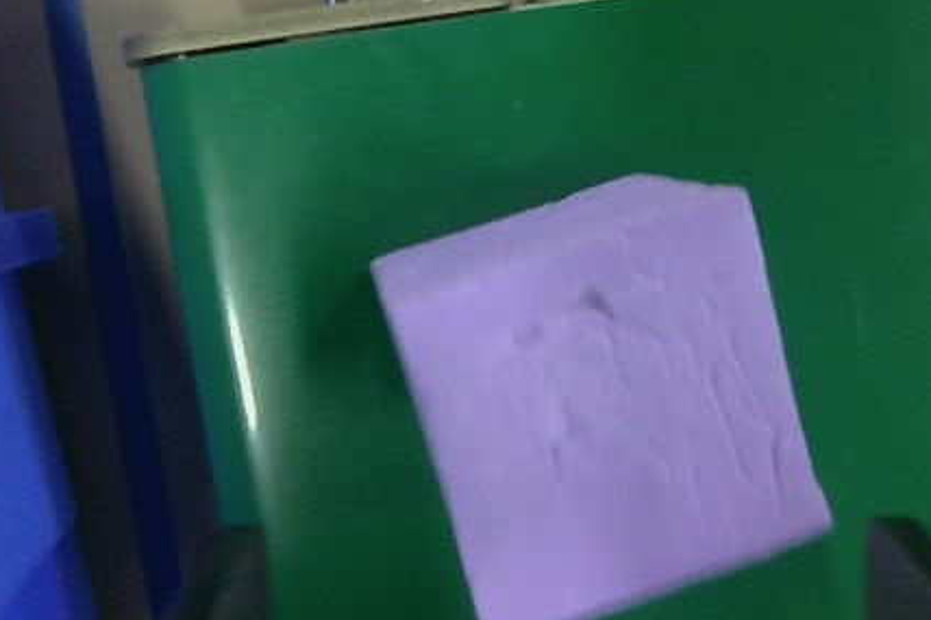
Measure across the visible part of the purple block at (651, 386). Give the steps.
Real span ≈ 6.0 cm
Opposite edges: (432, 454), (782, 347)
Apparent span = √((782 - 432)² + (454 - 347)²) = 366 px
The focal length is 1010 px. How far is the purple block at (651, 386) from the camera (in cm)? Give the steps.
Depth = focal length · real span / apparent span = 1010 · 6.0 / 366 = 16.6 cm
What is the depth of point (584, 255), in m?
0.162
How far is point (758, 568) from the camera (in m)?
0.218
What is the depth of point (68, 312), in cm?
27.5
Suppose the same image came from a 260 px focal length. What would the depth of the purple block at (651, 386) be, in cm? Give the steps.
Depth = focal length · real span / apparent span = 260 · 6.0 / 366 = 4.3 cm
